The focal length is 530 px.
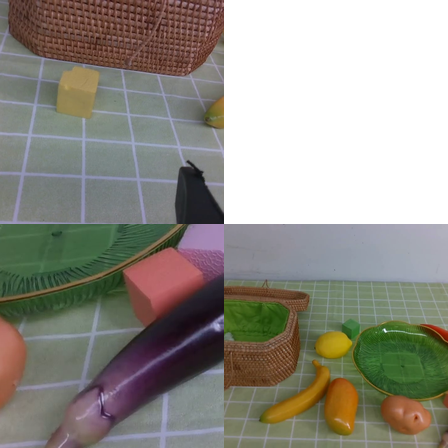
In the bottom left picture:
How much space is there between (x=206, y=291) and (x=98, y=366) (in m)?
0.078

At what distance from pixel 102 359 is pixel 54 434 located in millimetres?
64

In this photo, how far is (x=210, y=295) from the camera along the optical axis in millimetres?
277

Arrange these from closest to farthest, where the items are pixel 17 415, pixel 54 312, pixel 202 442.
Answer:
pixel 202 442
pixel 17 415
pixel 54 312

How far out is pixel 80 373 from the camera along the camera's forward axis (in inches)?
12.34

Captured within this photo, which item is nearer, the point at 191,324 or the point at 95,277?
the point at 191,324

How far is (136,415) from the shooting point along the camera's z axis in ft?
0.922

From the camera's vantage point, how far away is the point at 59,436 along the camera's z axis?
0.264 m

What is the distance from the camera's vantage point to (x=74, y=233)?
42.2 centimetres

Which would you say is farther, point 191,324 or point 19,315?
point 19,315

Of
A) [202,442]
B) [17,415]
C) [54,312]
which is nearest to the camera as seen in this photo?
[202,442]

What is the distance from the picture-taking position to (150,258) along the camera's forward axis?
1.039ft

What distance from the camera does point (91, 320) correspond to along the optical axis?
345 mm

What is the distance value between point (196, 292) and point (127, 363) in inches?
2.25

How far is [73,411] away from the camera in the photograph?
0.859ft

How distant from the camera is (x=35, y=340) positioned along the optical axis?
0.343m

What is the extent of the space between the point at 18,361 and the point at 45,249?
148 millimetres

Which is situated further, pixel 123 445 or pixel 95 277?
pixel 95 277

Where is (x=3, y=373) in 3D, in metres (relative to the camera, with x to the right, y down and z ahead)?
(-0.053, 0.019, 0.276)

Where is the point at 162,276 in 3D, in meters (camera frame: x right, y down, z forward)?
(0.028, -0.034, 0.302)

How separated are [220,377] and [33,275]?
16.8 centimetres

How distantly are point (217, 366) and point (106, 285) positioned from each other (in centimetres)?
8.7

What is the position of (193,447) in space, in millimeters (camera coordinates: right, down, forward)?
(40, 54, 259)
